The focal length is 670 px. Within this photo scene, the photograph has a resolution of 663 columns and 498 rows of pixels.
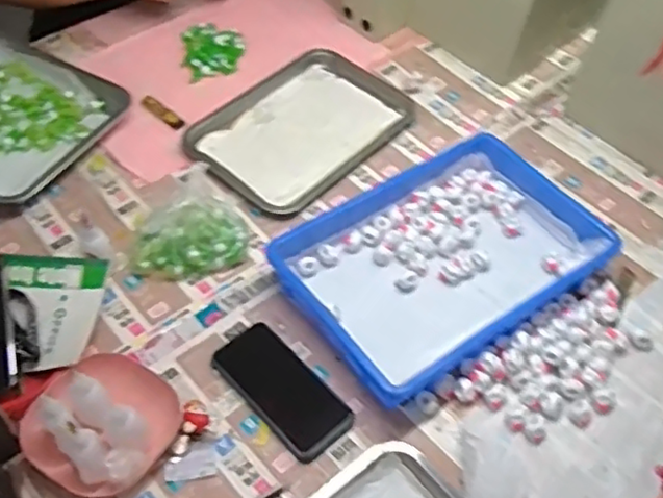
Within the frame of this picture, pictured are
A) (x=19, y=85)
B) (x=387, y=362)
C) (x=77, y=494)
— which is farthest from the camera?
(x=19, y=85)

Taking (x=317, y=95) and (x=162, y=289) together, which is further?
(x=317, y=95)

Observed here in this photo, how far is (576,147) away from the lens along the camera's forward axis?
0.985 metres

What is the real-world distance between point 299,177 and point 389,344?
28.7 centimetres

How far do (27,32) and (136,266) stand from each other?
59.6cm

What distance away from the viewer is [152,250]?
0.792 meters

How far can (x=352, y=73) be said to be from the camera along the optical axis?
1.032 m

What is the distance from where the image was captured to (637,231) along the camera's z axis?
89.3cm

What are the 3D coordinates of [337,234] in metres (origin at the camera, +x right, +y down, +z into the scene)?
(0.007, -0.016, 0.829)

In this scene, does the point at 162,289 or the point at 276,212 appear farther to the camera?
the point at 276,212

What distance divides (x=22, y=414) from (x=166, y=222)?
0.267 meters

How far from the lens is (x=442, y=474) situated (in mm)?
679

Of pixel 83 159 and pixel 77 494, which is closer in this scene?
pixel 77 494

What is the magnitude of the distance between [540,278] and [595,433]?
0.636 feet

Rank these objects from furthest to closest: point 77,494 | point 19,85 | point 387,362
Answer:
1. point 19,85
2. point 387,362
3. point 77,494

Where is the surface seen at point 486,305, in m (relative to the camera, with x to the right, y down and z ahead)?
(0.182, 0.068, 0.795)

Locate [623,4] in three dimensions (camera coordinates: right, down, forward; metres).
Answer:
(0.367, -0.305, 0.884)

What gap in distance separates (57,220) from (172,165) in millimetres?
166

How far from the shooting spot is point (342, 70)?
1033 mm

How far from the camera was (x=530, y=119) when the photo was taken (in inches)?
39.85

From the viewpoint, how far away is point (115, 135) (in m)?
0.920

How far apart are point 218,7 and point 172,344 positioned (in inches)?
23.82

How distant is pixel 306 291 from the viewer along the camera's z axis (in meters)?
0.753
